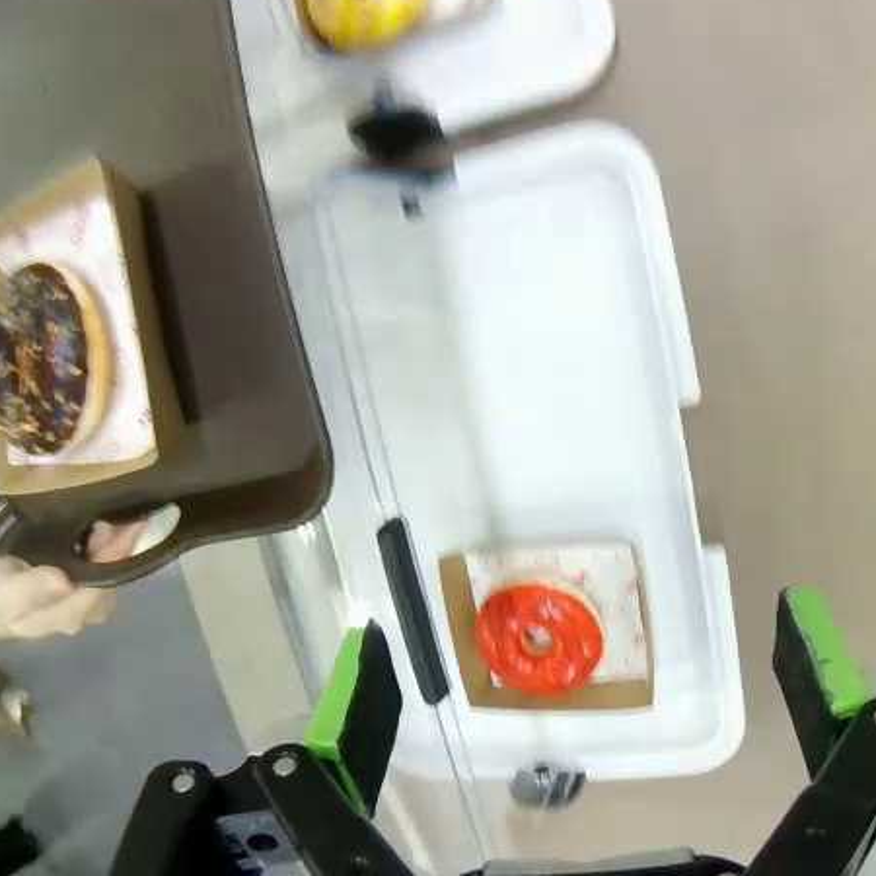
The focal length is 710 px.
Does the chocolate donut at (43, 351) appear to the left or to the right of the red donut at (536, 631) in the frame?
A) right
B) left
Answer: B
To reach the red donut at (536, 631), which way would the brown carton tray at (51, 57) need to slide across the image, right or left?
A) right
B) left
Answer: A
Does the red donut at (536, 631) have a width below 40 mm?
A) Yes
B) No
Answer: B
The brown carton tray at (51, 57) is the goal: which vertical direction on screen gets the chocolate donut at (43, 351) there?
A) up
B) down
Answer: A
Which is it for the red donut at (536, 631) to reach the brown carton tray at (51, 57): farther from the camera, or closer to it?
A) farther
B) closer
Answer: B
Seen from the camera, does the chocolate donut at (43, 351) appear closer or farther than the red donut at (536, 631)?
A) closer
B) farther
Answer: A
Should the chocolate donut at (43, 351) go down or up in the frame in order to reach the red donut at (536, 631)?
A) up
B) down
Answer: B
